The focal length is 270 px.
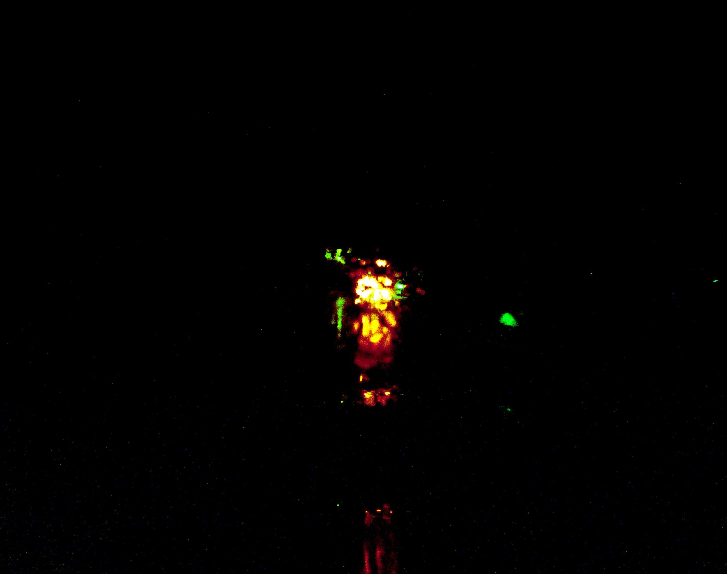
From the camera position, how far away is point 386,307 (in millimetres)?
17747

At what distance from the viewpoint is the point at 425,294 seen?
1118 inches

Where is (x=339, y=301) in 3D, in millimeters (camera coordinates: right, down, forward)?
(-5353, 2954, 49366)

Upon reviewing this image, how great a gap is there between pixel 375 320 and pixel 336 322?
22.9ft

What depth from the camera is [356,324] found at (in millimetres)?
10926

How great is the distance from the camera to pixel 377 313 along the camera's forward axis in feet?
58.1

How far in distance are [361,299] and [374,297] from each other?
0.84m

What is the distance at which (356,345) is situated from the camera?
709 cm

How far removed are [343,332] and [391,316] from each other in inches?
197

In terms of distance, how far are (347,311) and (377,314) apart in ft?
7.64

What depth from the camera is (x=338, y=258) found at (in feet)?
162

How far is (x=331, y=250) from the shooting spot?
44862mm

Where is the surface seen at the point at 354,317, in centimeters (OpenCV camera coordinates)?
(-65, 151, 1298)

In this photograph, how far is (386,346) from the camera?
22.7 ft

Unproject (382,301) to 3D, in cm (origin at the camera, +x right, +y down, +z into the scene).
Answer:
(90, 105, 1763)

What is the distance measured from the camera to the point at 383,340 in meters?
7.62
